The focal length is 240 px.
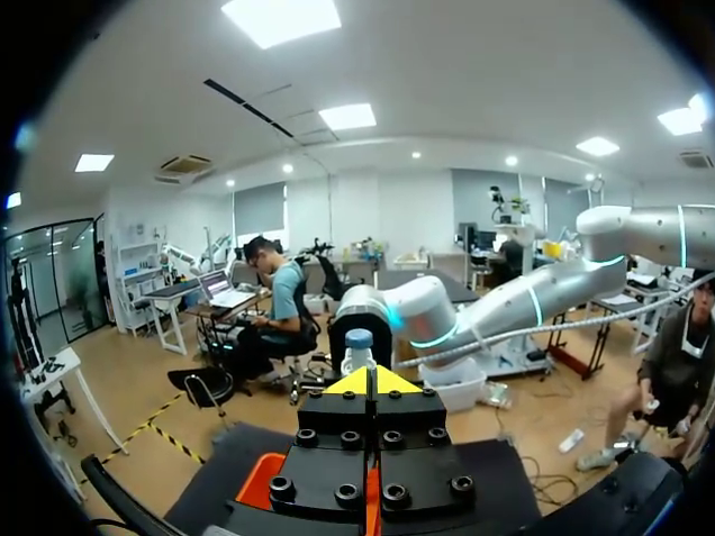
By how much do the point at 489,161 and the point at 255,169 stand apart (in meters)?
4.344

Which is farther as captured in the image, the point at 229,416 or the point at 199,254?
the point at 199,254

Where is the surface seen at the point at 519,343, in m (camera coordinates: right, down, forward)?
(1.496, 0.686, 1.756)

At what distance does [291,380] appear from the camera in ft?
6.033

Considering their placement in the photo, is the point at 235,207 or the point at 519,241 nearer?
the point at 519,241

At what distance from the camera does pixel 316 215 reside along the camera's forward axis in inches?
202.65

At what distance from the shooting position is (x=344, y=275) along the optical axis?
358.8 cm

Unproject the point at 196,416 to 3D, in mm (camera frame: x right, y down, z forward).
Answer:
(-1282, 1124, 1268)

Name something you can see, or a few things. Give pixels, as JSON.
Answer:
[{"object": "plastic bottle", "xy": [355, 347]}]

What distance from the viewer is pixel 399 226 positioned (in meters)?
4.836

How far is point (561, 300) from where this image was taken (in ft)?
0.986

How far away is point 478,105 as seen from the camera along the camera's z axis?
193.3 centimetres

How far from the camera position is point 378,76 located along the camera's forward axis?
1628mm

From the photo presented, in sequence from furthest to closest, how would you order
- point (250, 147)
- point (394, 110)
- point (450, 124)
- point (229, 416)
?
1. point (250, 147)
2. point (450, 124)
3. point (394, 110)
4. point (229, 416)

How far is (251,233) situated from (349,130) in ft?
12.412

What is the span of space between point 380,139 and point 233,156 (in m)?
2.332

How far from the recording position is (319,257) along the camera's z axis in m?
2.759

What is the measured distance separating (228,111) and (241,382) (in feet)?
8.770
